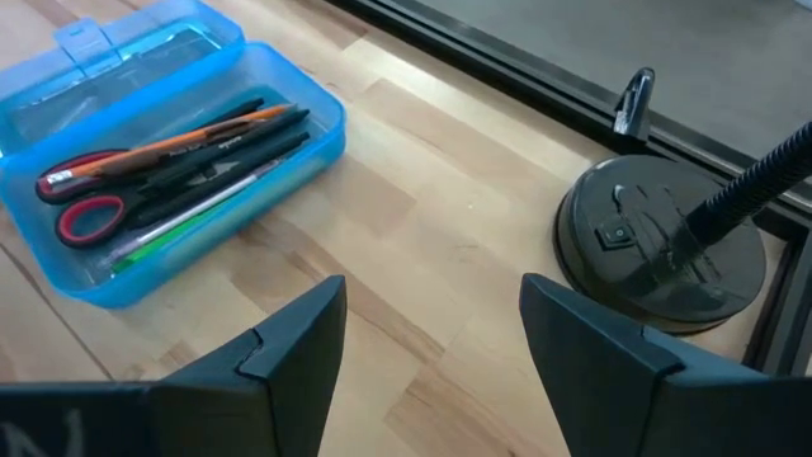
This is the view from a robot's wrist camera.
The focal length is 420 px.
1. What's the approach-axis offset to the orange pencil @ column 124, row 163 from the fingertips?
191 millimetres.
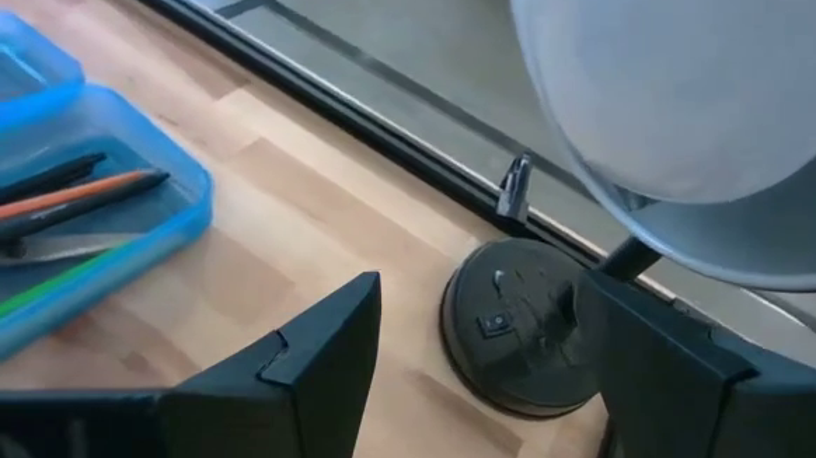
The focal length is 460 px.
2. What's the approach-axis offset to the orange pencil from the fingertips?
171 millimetres.
